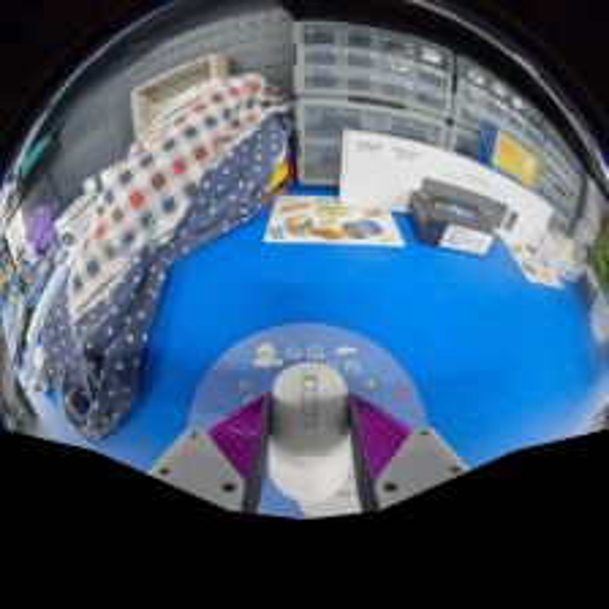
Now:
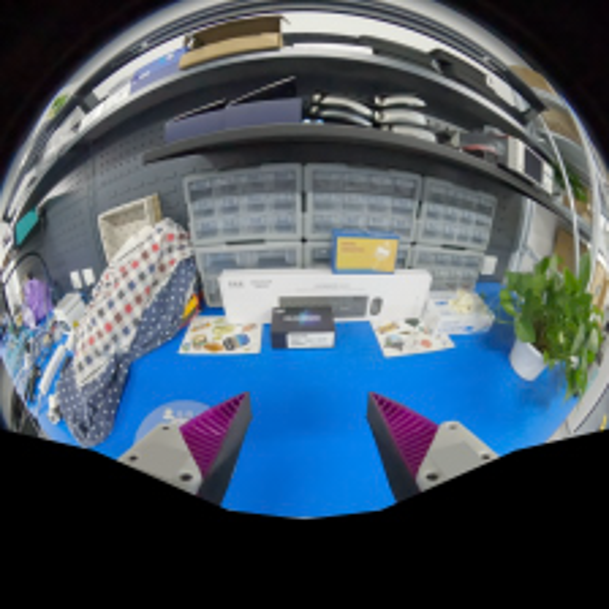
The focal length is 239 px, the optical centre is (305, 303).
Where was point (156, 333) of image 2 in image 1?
[223, 210]
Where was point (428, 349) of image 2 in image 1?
[550, 283]
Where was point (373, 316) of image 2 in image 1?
[506, 231]
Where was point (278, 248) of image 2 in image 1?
[420, 121]
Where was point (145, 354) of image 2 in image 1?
[199, 247]
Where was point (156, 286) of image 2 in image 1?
[230, 141]
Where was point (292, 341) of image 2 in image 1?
[448, 236]
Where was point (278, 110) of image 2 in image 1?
out of view
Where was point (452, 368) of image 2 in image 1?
[567, 309]
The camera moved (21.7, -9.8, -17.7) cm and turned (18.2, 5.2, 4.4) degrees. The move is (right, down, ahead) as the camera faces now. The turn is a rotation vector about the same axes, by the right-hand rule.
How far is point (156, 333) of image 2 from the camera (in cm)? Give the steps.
In image 1: (223, 210)
Lens distortion: too large to triangulate
Depth ≈ 50.6 cm
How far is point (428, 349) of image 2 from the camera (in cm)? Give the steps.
In image 1: (550, 283)
Lens distortion: too large to triangulate
Depth ≈ 52.0 cm
